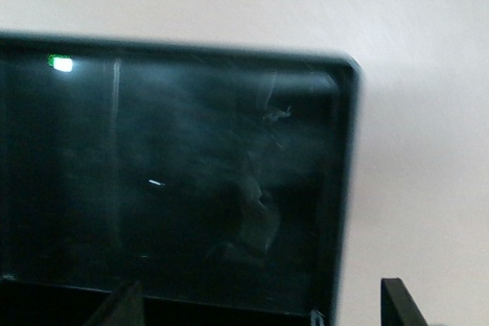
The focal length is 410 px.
Is the box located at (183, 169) located on the left relative to the gripper in this image? Answer yes or no.
=> Yes
What's the camera's distance to the box? Use meters. Leave out the unit.
=> 0.344
